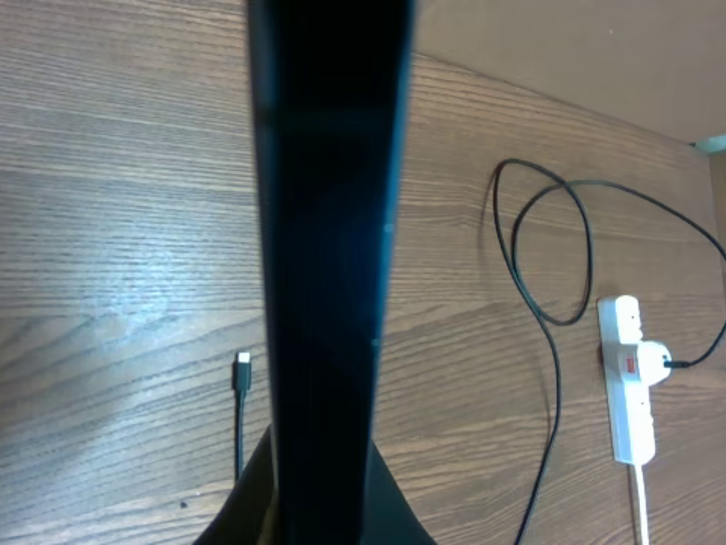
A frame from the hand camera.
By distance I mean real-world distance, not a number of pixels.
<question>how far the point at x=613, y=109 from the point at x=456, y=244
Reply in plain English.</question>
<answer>The distance is about 37.2 cm.</answer>
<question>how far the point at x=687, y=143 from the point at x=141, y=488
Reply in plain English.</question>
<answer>The distance is about 96.2 cm.</answer>
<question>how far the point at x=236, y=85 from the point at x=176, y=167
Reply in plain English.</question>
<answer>The distance is about 8.7 cm.</answer>
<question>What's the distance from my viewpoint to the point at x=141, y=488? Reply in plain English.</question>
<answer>Around 30.7 cm.</answer>
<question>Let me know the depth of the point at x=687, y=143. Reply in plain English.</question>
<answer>Depth: 87.2 cm.</answer>
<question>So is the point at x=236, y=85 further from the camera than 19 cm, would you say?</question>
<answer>yes</answer>
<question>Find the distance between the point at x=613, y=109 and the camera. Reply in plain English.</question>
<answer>I'd estimate 70.2 cm.</answer>
